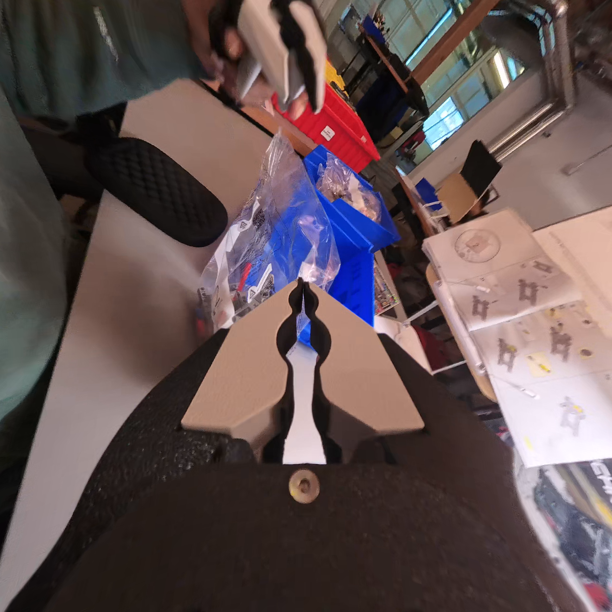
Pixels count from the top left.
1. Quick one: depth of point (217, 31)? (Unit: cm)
It's about 20.3 cm away.
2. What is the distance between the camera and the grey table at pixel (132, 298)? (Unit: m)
About 0.293 m from the camera.
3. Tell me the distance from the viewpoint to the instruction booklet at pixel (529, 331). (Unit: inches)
Approximately 19.0 in.
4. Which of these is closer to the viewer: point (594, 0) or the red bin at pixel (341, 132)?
the red bin at pixel (341, 132)
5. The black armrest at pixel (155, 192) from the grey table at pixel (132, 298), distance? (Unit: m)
About 0.164 m, straight-line.
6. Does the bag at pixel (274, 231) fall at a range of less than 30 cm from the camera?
yes
